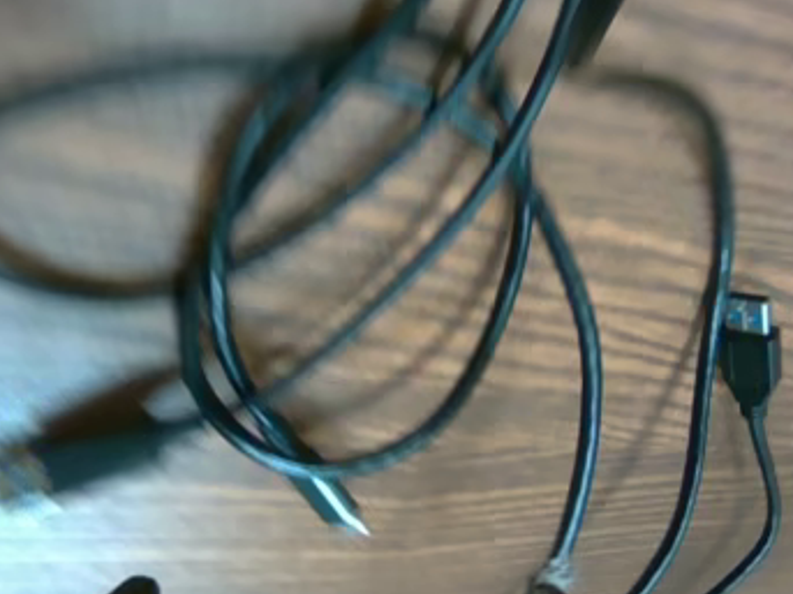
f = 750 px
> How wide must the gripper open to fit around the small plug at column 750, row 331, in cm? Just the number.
1.8
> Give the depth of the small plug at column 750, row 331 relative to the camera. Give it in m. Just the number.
0.238
